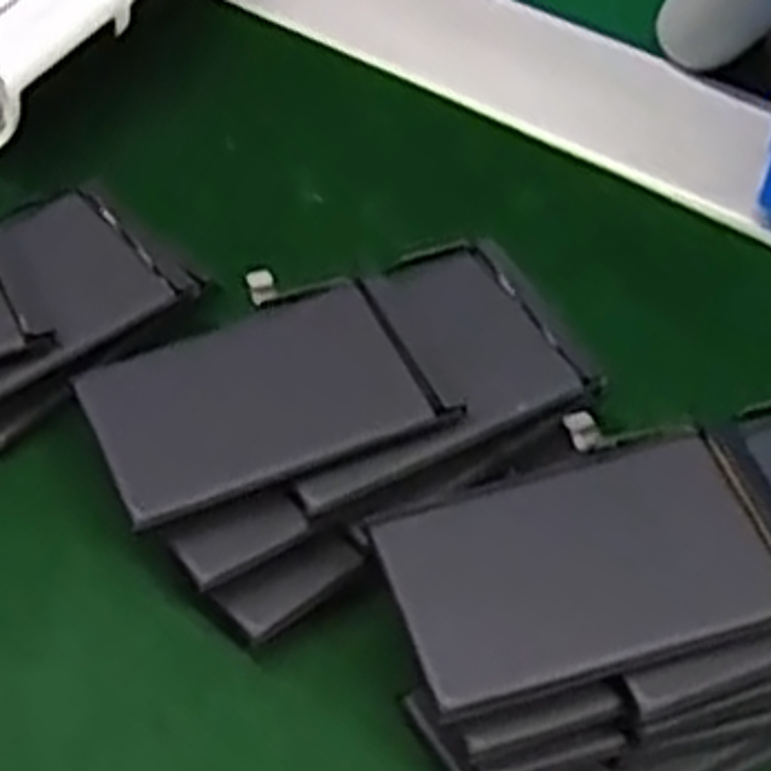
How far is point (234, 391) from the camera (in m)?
0.23
